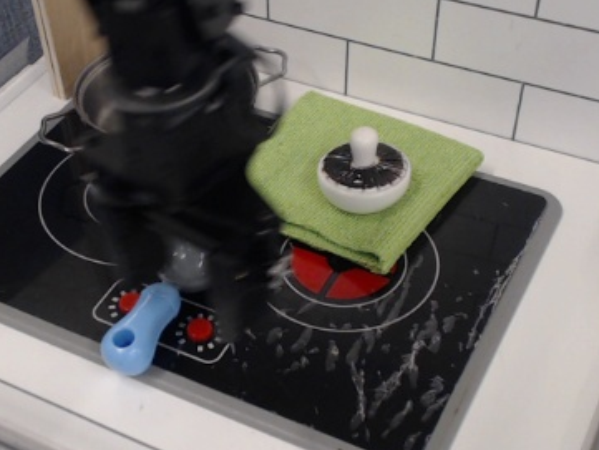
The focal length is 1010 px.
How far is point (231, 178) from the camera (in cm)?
38.9
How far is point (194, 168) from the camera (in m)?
0.382
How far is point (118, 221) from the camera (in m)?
0.425
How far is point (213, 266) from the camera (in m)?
0.389
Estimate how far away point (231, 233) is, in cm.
38.4
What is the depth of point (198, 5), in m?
0.332
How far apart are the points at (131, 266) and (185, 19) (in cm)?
13.6
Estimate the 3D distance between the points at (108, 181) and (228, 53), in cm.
8.0
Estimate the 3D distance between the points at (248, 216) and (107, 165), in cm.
7.8
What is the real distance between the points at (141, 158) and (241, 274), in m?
0.058
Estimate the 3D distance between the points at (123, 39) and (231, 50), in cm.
4.7
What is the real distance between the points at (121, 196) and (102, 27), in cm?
9.1
